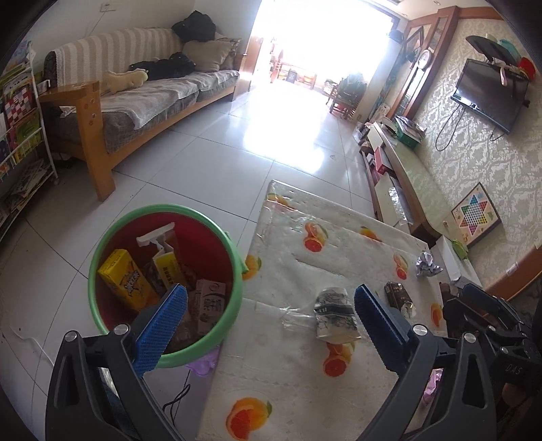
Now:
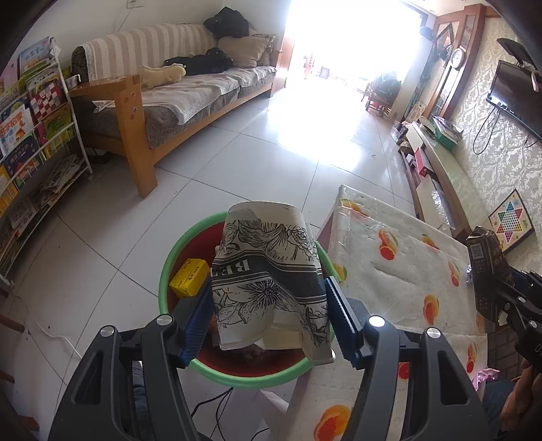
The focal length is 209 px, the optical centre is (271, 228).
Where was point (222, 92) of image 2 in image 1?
[179, 96]
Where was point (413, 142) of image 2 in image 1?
[374, 142]
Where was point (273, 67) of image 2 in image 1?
[236, 71]
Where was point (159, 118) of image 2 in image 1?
[116, 123]
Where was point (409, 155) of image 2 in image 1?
[369, 155]
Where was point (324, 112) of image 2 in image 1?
[285, 115]
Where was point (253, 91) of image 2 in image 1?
[213, 95]
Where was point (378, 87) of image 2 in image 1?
[342, 89]
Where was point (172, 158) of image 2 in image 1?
[131, 163]
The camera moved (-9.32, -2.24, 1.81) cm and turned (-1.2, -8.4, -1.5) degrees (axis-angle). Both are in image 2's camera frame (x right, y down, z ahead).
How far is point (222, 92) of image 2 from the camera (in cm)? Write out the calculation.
Match in image 1: (179, 96)
Lens distortion: too large to triangulate
Depth ≈ 104.5 cm
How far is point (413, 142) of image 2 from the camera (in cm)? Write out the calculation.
Match in image 1: (374, 142)
Lens distortion: too large to triangulate
Depth ≈ 145.6 cm
